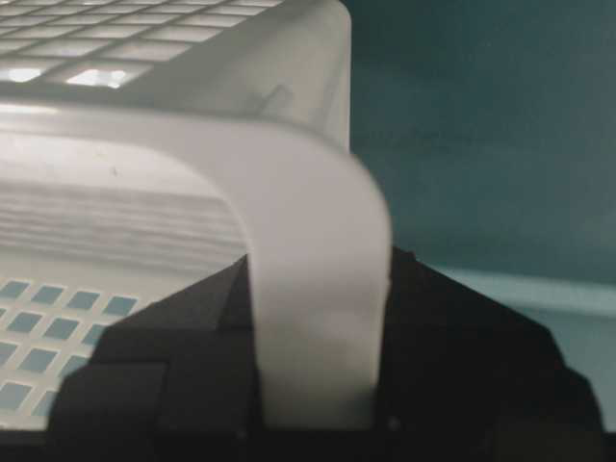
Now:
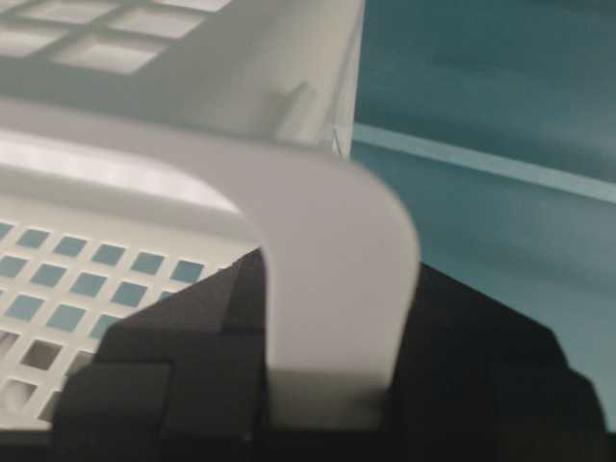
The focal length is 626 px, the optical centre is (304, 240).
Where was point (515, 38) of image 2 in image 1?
[524, 95]
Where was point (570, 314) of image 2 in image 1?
out of view
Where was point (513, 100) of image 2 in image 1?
[541, 198]
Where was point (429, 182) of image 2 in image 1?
hidden
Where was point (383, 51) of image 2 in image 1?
hidden
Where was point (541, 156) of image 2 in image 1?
[609, 278]
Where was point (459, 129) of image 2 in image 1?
[453, 253]
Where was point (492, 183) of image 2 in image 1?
hidden
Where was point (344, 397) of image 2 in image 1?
moved
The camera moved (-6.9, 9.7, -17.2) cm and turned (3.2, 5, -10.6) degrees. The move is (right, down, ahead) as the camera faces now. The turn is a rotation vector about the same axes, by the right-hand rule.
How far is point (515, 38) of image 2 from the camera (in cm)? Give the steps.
In image 1: (524, 95)
Lens distortion: small
With the camera's turn undone = (524, 95) rotated by (-3.2, -5, 10.6) degrees = (482, 171)
Shift in y = 171 − 38 = 133 px
Pixels from centre = 171 − 240 = -69 px
Depth = (focal length × move down − pixels from centre × move ahead) / shift = (626 × 9.7 − (-69) × (-17.2)) / 133 = (6072.2 − 1186.8) / 133 = 4885.4 / 133 = 36.7 cm
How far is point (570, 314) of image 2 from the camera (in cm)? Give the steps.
In image 1: out of view, so can't triangulate
Depth by eye ≈ 45.0 cm
